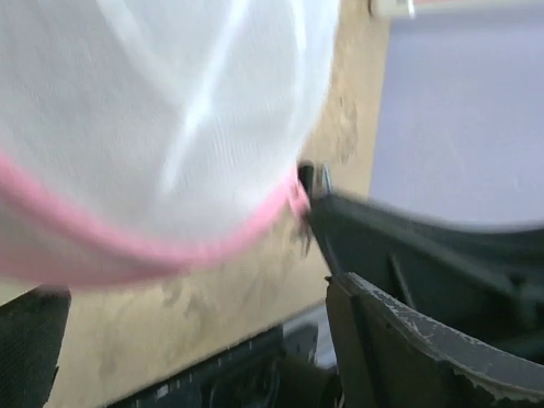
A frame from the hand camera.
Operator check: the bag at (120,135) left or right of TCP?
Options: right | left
left
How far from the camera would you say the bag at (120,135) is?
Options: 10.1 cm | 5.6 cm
10.1 cm
